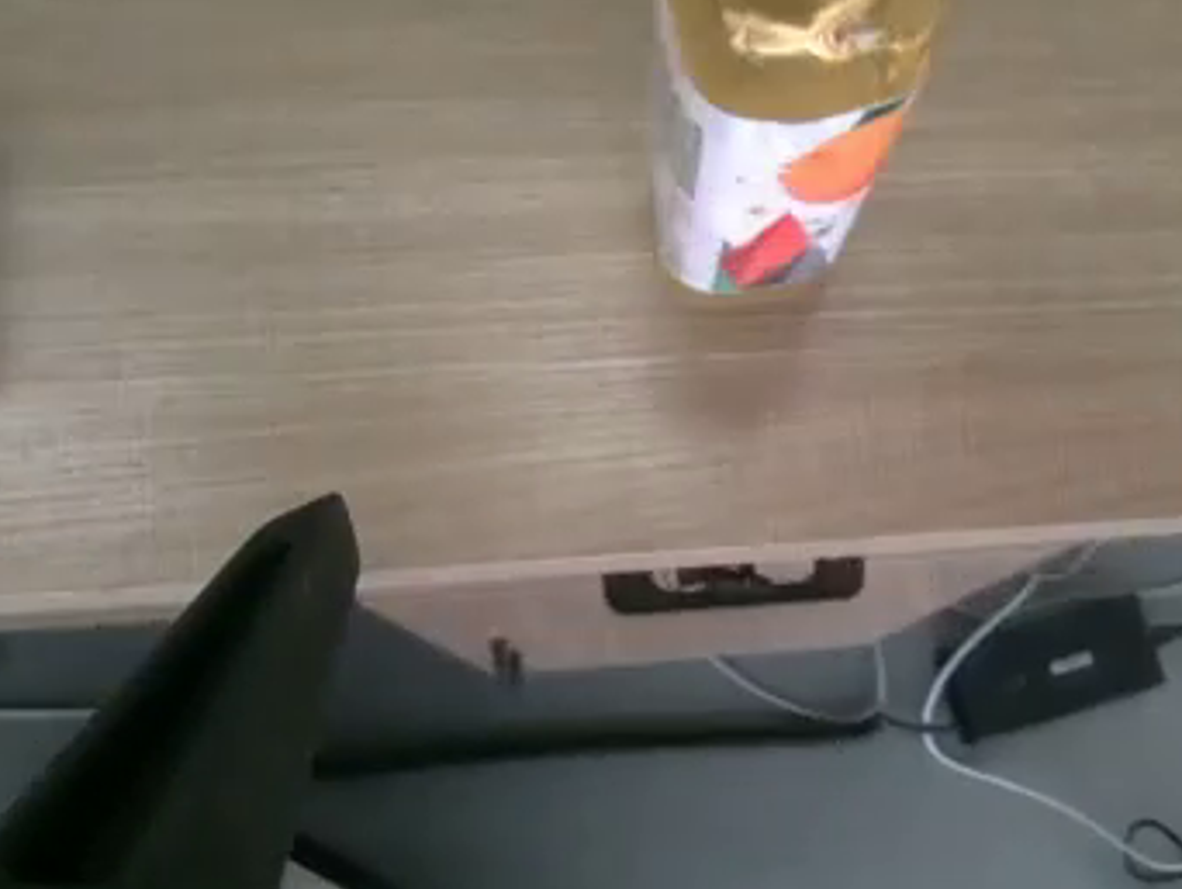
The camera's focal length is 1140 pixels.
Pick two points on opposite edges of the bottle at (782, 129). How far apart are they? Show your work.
Actual span ≈ 6.3 cm
Opposite edges: (658, 129), (900, 129)
Span in pixels = 900 - 658 = 242 px
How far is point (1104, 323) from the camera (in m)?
0.391
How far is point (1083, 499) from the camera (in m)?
0.380
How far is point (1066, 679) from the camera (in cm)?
113.3
